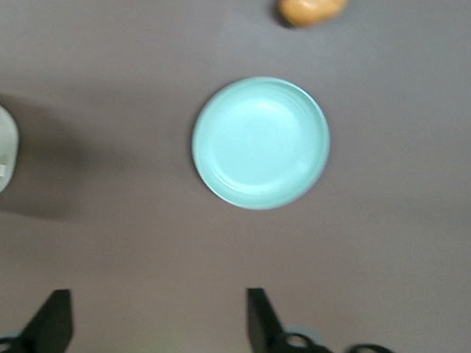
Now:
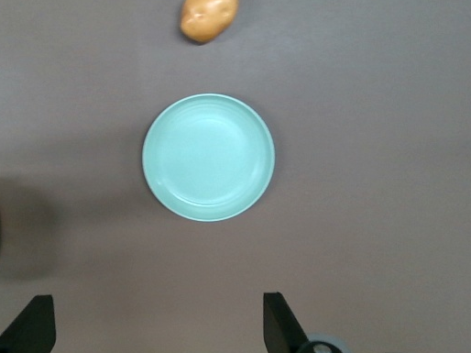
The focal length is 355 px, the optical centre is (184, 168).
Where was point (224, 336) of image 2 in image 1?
[213, 318]
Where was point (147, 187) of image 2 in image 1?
[190, 156]
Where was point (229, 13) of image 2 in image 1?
[336, 6]
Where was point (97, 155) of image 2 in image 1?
[146, 108]
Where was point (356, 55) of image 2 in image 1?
[431, 87]
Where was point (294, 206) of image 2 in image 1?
[321, 214]
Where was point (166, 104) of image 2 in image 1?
[234, 78]
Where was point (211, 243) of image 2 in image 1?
[230, 227]
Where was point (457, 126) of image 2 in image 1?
out of view
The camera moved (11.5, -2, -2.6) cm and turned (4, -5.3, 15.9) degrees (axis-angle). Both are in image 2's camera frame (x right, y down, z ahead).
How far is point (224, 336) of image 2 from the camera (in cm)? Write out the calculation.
Match in image 1: (213, 318)
Lens distortion: small
With the camera's turn undone = (213, 318) rotated by (-4, 5.3, -15.9) degrees = (293, 332)
Disparity in x = 293 - 224 = 69 px
Pixels from centre = 293 - 184 = 109 px
Depth = (focal length * move right - pixels from centre * move ahead) / disparity = (355 * 11.5 - 109 * (-2.6)) / 69 = (4082.5 - (-283.4)) / 69 = 4365.9 / 69 = 63.3 cm
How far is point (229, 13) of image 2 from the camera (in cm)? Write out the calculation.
Match in image 1: (336, 6)
Lens distortion: small
With the camera's turn undone = (336, 6) rotated by (-4, 5.3, -15.9) degrees = (322, -10)
Disparity in x = 322 - 229 = 93 px
Pixels from centre = 322 - 184 = 138 px
Depth = (focal length * move right - pixels from centre * move ahead) / disparity = (355 * 11.5 - 138 * (-2.6)) / 93 = (4082.5 - (-358.8)) / 93 = 4441.3 / 93 = 47.8 cm
